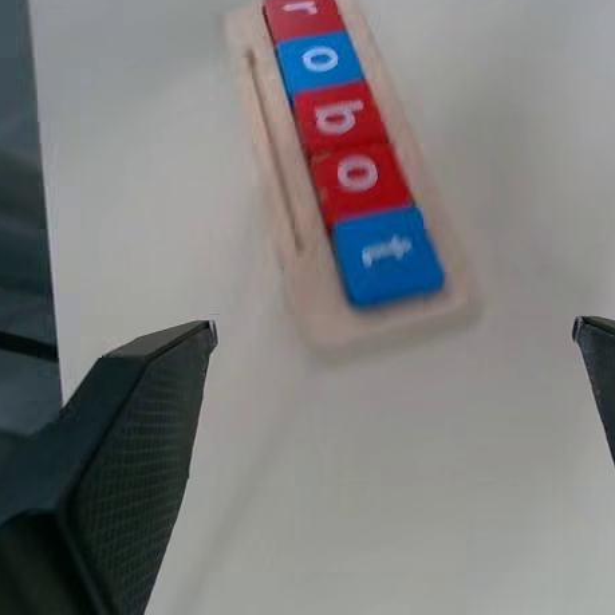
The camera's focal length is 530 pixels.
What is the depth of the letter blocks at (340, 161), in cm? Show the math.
True size ≈ 6.1 cm
Edge pixels: (265, 181), (414, 143)
Apparent size = √((414 - 265)² + (181 - 143)²) = 154 px
Distance from the camera = focal length · true size / apparent size = 530 · 6.1 / 154 = 21.0 cm
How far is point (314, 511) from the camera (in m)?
0.161
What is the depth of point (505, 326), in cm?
18.3
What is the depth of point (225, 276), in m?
0.193
